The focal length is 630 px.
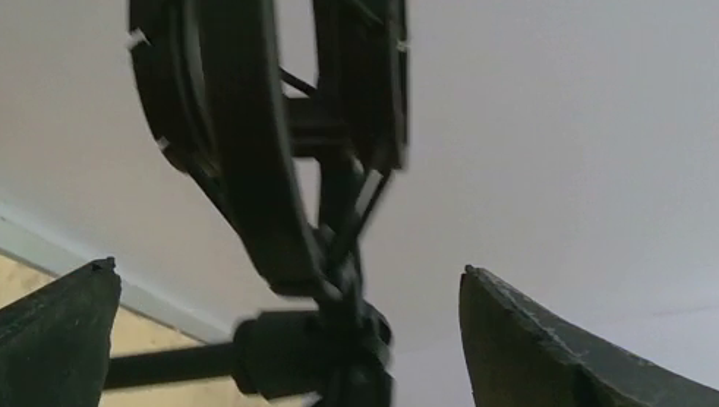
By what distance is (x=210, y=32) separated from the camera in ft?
0.266

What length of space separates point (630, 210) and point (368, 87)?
0.500m

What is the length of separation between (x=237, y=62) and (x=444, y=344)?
0.916 m

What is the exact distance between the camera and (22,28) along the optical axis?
27.4 cm

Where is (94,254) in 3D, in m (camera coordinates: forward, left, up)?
(0.513, 0.222, -0.042)

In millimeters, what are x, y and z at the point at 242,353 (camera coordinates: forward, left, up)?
(166, 31, -39)

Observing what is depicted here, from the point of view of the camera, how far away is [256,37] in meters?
0.081

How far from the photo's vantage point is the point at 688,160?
46.8 centimetres

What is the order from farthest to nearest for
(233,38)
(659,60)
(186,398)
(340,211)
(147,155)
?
(186,398) → (147,155) → (659,60) → (340,211) → (233,38)

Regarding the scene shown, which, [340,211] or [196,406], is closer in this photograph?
[340,211]

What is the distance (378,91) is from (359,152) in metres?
0.014

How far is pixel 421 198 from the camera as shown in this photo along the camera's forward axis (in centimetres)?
48.1

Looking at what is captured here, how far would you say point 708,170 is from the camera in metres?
0.486

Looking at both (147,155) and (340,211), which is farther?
(147,155)

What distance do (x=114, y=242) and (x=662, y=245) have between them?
20.18 inches

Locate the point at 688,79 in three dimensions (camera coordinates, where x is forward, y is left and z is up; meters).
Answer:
(0.370, -0.190, 0.072)

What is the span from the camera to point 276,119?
0.085m

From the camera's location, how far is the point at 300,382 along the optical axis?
0.161m

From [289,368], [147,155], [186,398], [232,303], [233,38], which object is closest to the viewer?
[233,38]

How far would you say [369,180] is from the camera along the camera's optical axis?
116 mm

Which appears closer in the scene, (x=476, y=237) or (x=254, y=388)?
(x=254, y=388)

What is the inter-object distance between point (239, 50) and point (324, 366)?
0.098m
